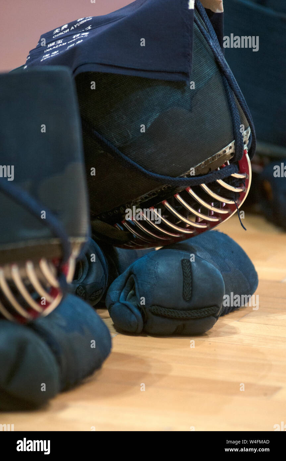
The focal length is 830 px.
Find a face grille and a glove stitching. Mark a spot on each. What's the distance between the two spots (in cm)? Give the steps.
Face grille: at (190, 210), depth ≈ 109.5 cm
Glove stitching: at (183, 313), depth ≈ 106.0 cm
Offset across the image ≈ 13.1 cm
Depth offset = 109.5 - 106.0 = 3.5 cm
Straight-line distance = √(offset across the image² + depth offset²) = √(13.1² + 3.5²) = 13.6 cm
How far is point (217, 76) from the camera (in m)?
1.063
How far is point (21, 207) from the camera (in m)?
0.825
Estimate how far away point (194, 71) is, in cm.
104.5
